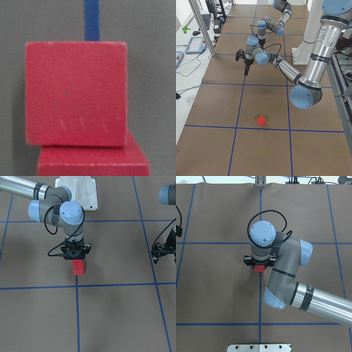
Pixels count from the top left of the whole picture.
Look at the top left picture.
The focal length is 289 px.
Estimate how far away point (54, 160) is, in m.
0.129
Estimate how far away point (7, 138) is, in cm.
19.3
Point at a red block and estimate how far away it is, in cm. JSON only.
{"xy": [92, 174], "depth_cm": 12.4}
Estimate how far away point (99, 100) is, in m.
0.142
